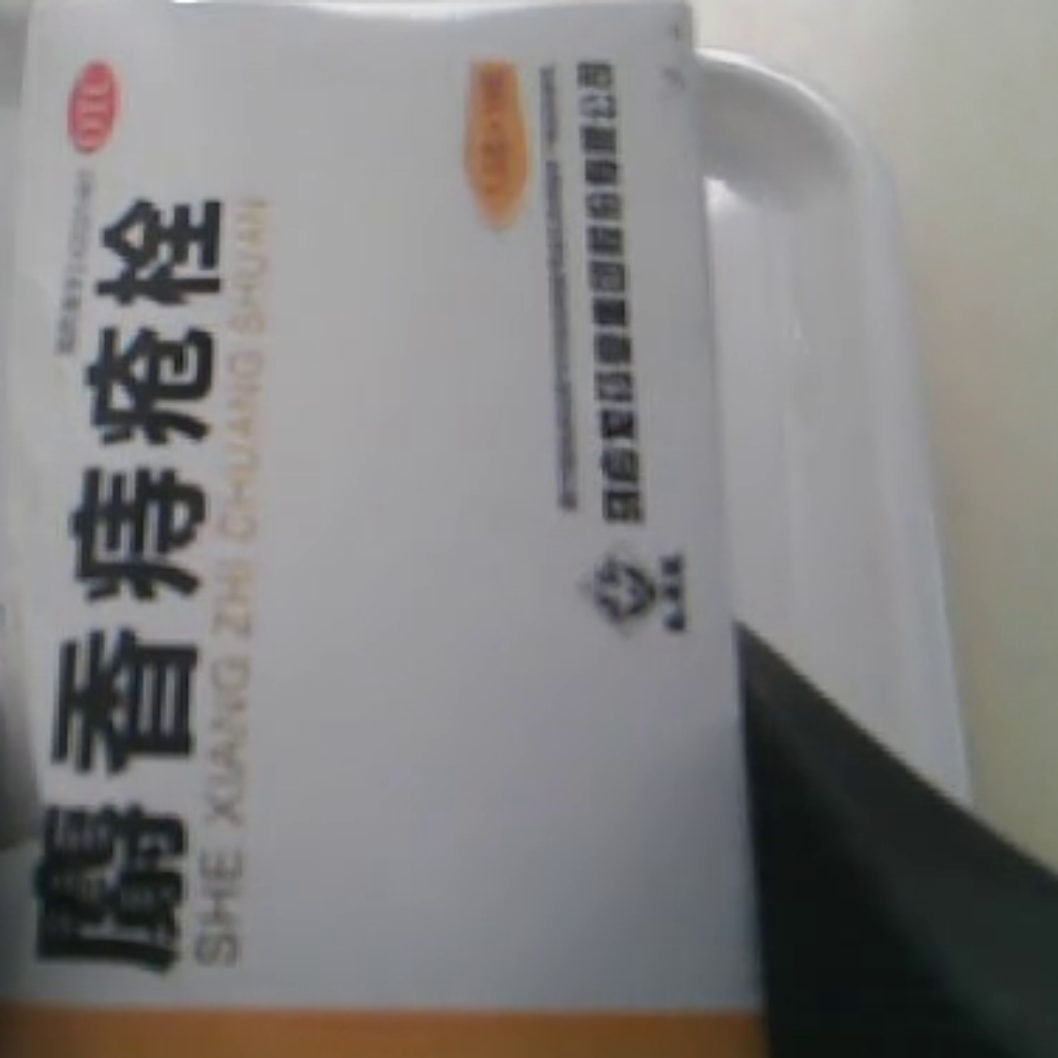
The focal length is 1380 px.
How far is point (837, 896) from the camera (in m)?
0.080
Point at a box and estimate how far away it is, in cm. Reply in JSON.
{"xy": [370, 561], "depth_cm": 9.4}
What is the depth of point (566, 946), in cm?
7.0
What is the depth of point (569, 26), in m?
0.107
